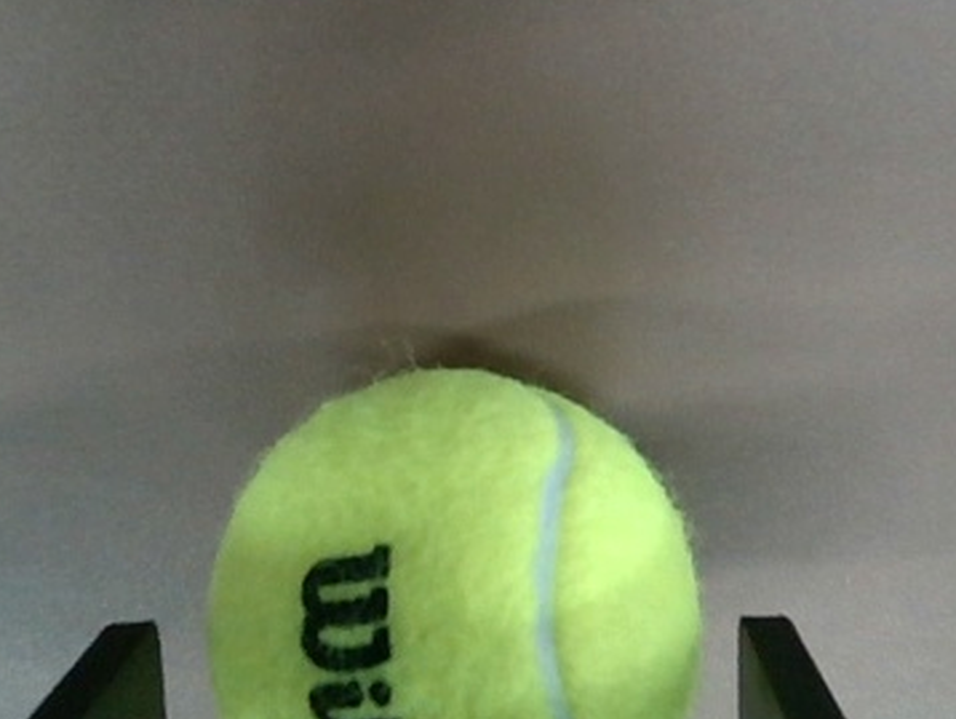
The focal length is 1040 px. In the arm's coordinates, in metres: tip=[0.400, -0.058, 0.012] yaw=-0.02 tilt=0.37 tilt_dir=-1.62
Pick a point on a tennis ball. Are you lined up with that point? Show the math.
Tennis ball: at (455, 626)
Spot straight below the gripper: (456, 564)
Error right in the picture: about 0.004 m
Error up in the picture: about 0.042 m (measured in the arm's xy plane; from this camera angle, the point appears below the landing spot)
Picture right, in the arm's axes = (cos(yaw), sin(yaw)) = (cos(-0.02), sin(-0.02)) = (1.000, -0.020)
Picture up, in the arm's axes = (-sin(yaw), cos(yaw)) = (0.020, 1.000)
Move = error right * picture right + error up * picture up = 0.004 * (1.000, -0.020) + 0.042 * (0.020, 1.000) = (0.005, 0.042) m
Target = tip + move = (0.400, -0.058) + (0.005, 0.042) = (0.405, -0.016) m
Length of the move = sqrt(0.005^2 + 0.042^2) = 0.042 m
Lined up (within 0.02 m)? 0.042 >= 0.02, so no
